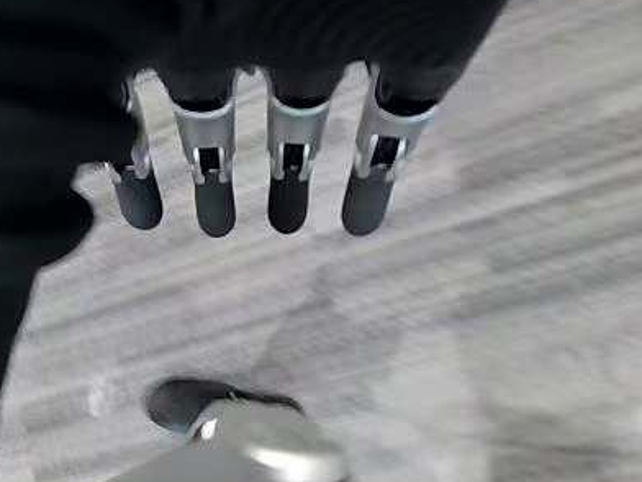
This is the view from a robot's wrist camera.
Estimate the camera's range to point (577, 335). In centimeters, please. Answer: Its depth is about 56.8 centimeters.
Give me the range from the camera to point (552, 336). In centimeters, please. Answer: 56.8 centimeters, roughly.
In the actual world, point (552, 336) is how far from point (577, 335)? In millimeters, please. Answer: Just about 22 millimeters.
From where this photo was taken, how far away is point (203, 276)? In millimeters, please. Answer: It's 586 millimeters away.
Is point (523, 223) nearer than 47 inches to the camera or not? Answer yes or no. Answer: yes
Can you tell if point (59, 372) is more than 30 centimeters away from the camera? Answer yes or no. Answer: yes
